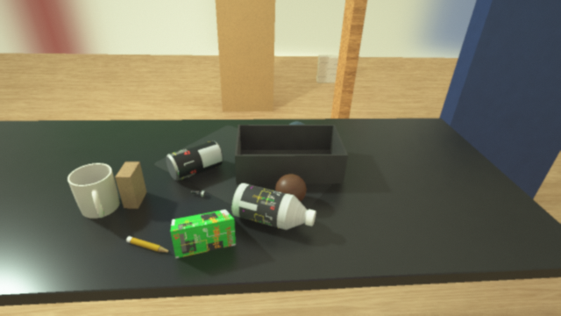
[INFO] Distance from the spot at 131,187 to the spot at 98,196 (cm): 6.0
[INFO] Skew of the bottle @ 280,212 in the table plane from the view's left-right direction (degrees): 19
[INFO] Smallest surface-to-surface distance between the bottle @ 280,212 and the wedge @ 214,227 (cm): 0.7
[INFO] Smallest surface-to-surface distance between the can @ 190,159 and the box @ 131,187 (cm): 6.7
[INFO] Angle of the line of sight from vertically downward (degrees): 58
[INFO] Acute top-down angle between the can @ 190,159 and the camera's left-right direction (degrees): 38
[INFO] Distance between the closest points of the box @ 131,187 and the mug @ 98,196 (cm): 1.2
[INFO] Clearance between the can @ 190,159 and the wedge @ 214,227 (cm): 11.5
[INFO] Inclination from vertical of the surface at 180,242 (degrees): 0
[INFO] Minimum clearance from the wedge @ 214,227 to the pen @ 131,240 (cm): 0.6
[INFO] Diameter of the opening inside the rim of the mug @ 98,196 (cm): 7.3
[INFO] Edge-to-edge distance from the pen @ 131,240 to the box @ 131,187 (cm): 8.9
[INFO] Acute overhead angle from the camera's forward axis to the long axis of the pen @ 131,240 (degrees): 73
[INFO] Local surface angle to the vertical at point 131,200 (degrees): 0
